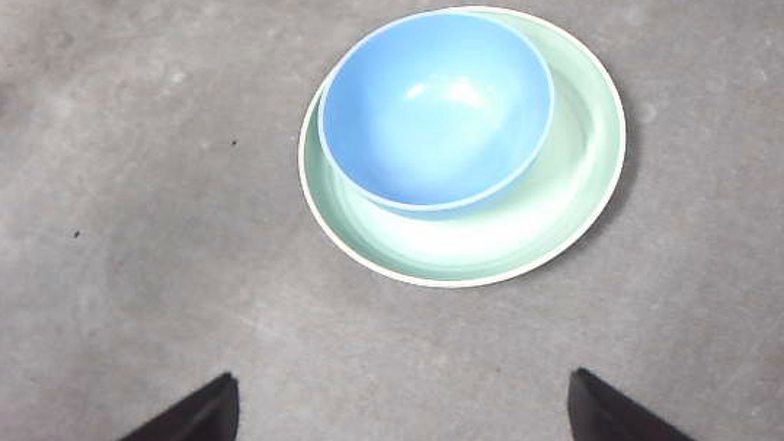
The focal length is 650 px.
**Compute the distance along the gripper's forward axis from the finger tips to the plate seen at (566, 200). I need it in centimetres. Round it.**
27 cm.

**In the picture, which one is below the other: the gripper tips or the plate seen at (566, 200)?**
The gripper tips.

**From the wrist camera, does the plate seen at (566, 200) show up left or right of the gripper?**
Right.

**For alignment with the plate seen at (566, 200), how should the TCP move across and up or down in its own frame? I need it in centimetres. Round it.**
Right by 10 cm, then down by 5 cm.

